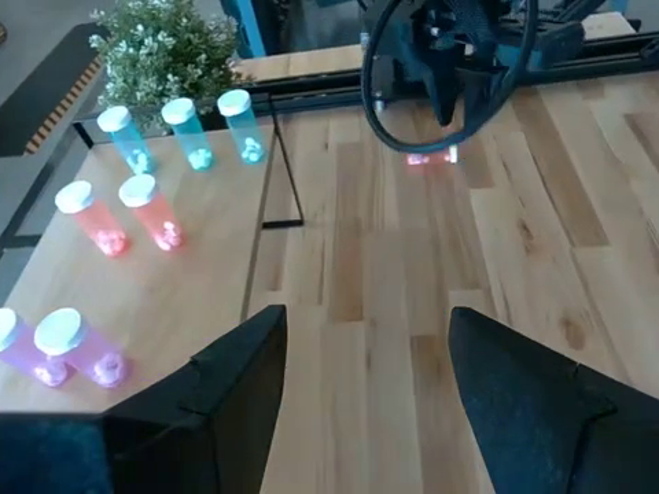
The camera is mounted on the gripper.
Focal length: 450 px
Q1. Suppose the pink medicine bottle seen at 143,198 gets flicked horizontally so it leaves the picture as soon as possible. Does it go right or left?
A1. left

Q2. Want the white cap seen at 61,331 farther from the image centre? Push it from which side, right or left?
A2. right

